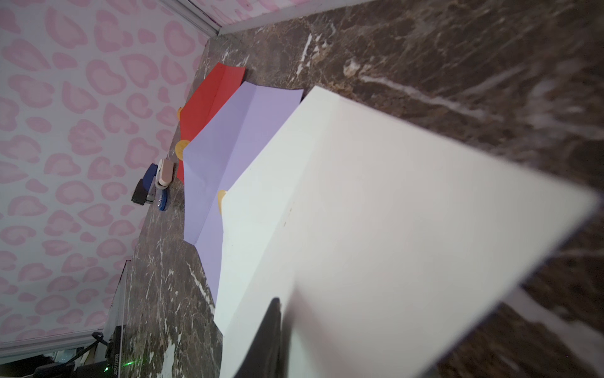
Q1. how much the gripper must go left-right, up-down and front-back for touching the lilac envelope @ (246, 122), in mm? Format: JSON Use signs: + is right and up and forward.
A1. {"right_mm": -69, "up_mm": 40, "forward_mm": 209}

